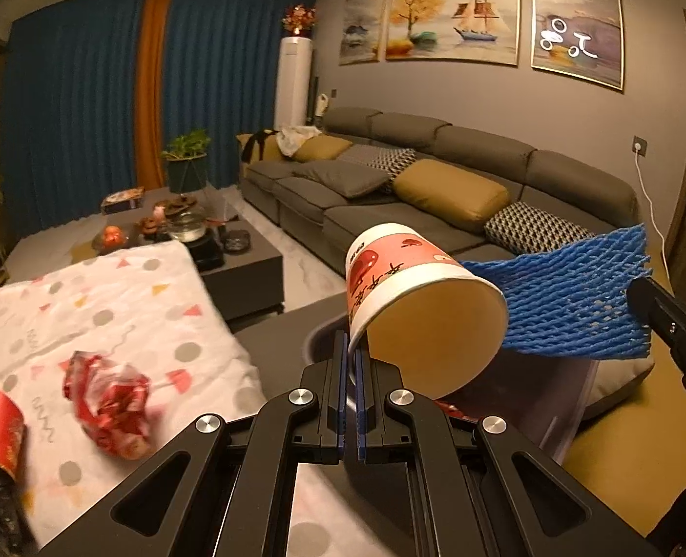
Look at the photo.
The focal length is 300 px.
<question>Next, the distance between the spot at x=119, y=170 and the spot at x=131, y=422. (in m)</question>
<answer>around 3.087 metres</answer>
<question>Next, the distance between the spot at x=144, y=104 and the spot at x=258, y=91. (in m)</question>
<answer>around 1.245 metres</answer>
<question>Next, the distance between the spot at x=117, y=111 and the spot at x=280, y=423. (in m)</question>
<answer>around 3.212 metres</answer>
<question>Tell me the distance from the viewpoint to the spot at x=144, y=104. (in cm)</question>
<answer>around 200.4 centimetres</answer>
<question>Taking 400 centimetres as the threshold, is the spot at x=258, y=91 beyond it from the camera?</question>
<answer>no</answer>
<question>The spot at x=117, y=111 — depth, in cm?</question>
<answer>around 186.3 centimetres</answer>
